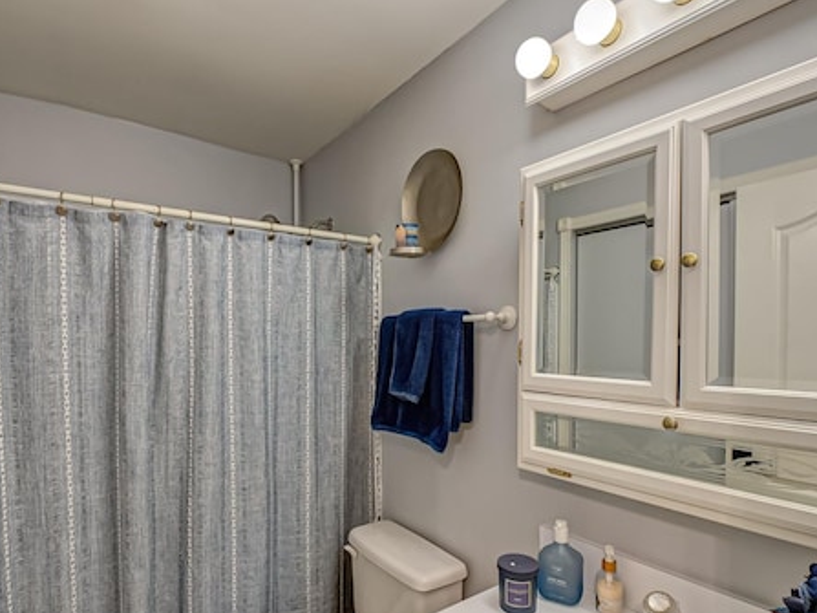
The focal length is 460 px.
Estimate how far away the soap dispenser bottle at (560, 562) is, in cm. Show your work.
Opposite edges: (560, 518), (560, 604)
True size ≈ 20.1 cm
Apparent size = 604 − 518 = 86 px
Depth = focal length × true size / apparent size = 460 × 20.1 / 86 = 107.5 cm
